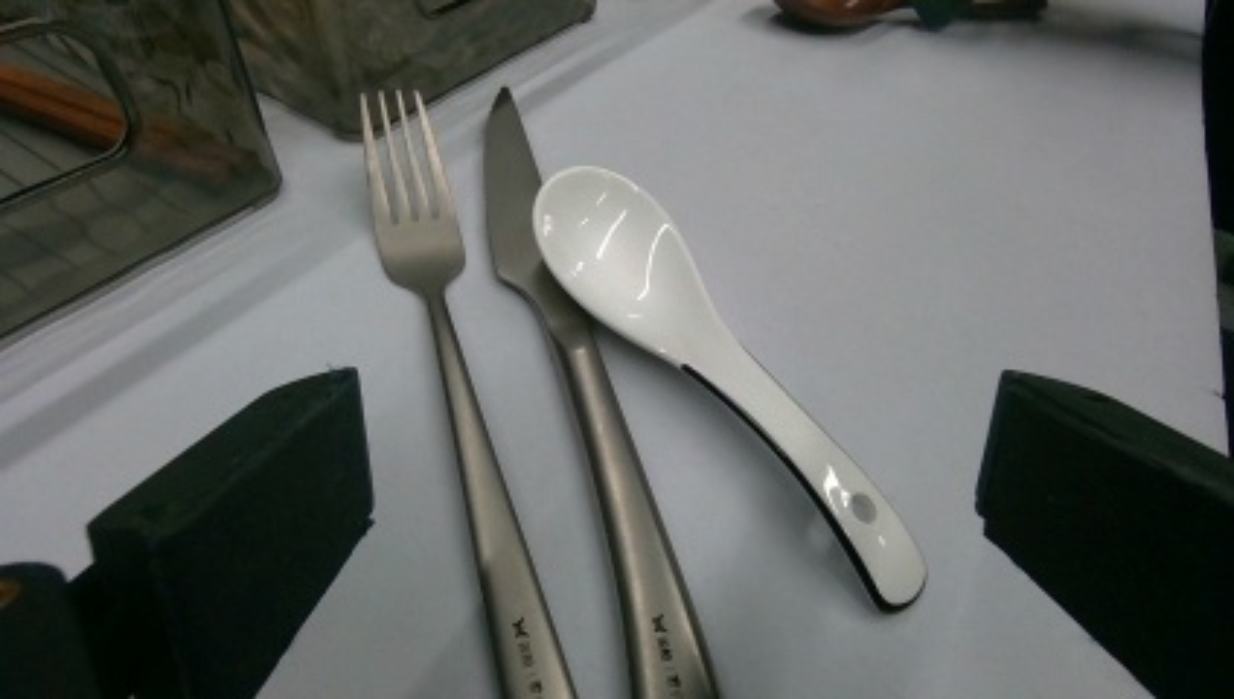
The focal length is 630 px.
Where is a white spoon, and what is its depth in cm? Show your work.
Position in the image: (615, 251)
Edges: (548, 182), (925, 563)
Size in the image = sqrt((925 - 548)^2 + (563 - 182)^2) = 536 px
Actual size: about 13.2 cm
Depth = focal length * actual size / size in the image = 630 * 13.2 / 536 = 15.5 cm
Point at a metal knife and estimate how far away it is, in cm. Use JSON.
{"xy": [665, 648], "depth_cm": 11.8}
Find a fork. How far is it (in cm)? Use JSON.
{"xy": [417, 225], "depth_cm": 18.6}
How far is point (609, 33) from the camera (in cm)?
28.9
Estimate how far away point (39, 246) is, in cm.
14.4
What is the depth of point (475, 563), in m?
0.127
